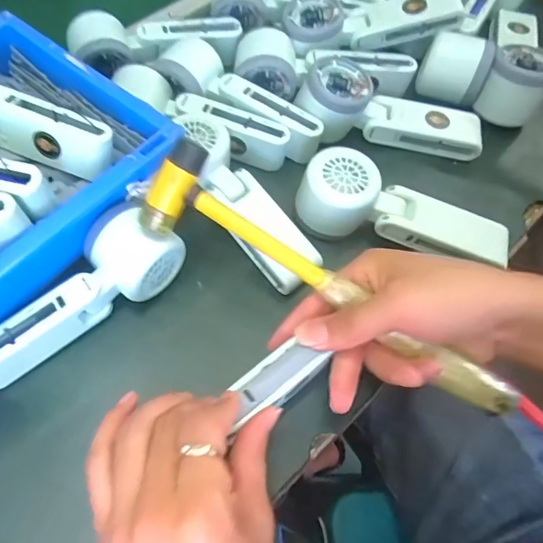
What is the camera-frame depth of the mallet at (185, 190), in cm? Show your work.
Opposite edges: (175, 146), (542, 427)
True span across the view ≈ 29.4 cm
Span in pixels = √((542 - 175)² + (427 - 146)²) = 462 px
Focal length ≈ 460 px
Depth = focal length · true span / span in pixels = 460 · 29.4 / 462 = 29.3 cm
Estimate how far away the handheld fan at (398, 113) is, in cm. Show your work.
Opposite edges: (304, 77), (480, 154)
True span across the view ≈ 17.4 cm
Span in pixels = √((480 - 304)² + (154 - 77)²) = 192 px
Depth = focal length · true span / span in pixels = 460 · 17.4 / 192 = 41.7 cm
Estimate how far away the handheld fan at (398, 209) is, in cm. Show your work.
Opposite edges: (294, 197), (507, 231)
True span across the view ≈ 16.9 cm
Span in pixels = √((507 - 294)² + (231 - 197)²) = 216 px
Depth = focal length · true span / span in pixels = 460 · 16.9 / 216 = 36.0 cm
